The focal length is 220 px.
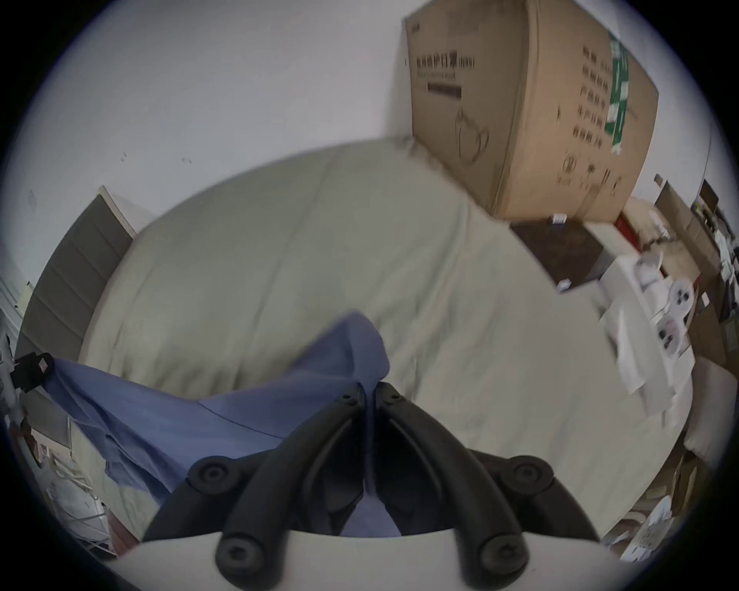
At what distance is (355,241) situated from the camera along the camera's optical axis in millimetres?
356

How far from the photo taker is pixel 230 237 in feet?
1.398

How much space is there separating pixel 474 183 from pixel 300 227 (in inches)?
14.94

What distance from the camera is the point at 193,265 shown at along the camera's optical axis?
1.295ft

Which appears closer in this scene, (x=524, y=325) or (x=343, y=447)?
(x=343, y=447)

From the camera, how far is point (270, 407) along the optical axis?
0.200m

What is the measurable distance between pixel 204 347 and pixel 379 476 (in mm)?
323

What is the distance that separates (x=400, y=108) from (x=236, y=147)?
0.653 metres

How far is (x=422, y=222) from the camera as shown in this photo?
0.369 metres

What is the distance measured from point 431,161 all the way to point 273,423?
684mm

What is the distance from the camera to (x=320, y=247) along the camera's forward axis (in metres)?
0.360

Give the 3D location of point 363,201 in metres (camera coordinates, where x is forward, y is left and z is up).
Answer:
(0.429, 0.012, 0.198)

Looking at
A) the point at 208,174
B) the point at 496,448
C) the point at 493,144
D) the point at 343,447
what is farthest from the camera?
the point at 208,174

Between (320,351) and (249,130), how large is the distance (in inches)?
34.06

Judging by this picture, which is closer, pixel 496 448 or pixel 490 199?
pixel 496 448

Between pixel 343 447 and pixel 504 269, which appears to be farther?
pixel 504 269

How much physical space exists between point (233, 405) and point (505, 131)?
559 mm

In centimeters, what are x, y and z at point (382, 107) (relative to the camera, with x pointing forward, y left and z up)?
(61.2, -4.9, 69.9)

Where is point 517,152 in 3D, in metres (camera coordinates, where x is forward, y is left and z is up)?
(0.250, -0.241, 0.233)

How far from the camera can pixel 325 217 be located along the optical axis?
40.8 cm

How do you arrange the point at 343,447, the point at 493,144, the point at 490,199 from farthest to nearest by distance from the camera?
1. the point at 490,199
2. the point at 493,144
3. the point at 343,447

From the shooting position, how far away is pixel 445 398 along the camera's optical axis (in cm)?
20.8

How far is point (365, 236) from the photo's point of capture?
36.1cm
